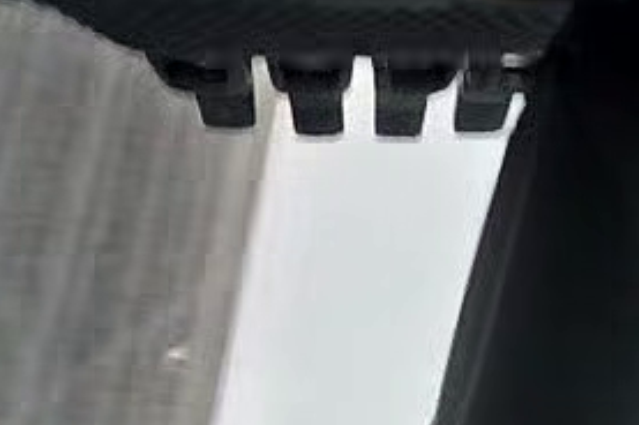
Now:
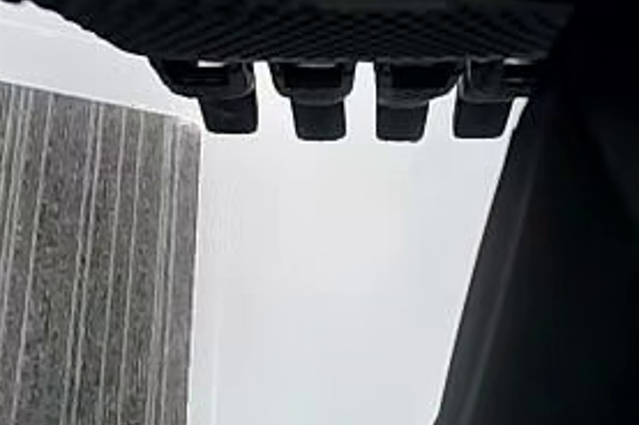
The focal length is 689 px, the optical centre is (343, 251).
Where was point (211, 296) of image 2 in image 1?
[275, 231]
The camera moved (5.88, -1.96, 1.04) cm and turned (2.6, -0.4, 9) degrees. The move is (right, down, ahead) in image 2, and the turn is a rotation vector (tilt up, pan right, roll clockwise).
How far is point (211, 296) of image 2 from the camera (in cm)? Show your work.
Match in image 1: (275, 231)
Lens distortion: small
Without the rotation = (275, 231) rotated by (-2.6, 0.4, -9) degrees = (280, 273)
Parallax in x = 280 - 211 = 69 px
Pixels from centre = 280 - 343 = -63 px
Depth = (focal length × move right - pixels from centre × move ahead) / parallax = (689 × 5.88 - (-63) × 1.04) / 69 = (4051.32 - (-65.52)) / 69 = 4116.84 / 69 = 59.7 cm
